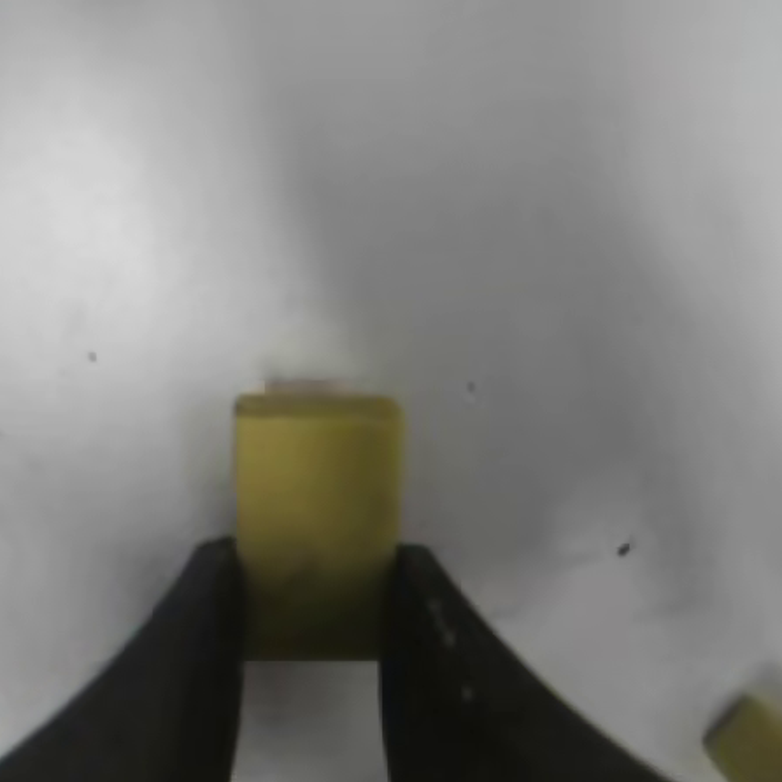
**For a two-finger grasp, how wide is the small yellow eraser (millimetres)? Tell me briefly.**
About 22 millimetres, judging by the image.

**length the small yellow eraser please
Use millimetres. Tell me briefly.**
close to 38 millimetres

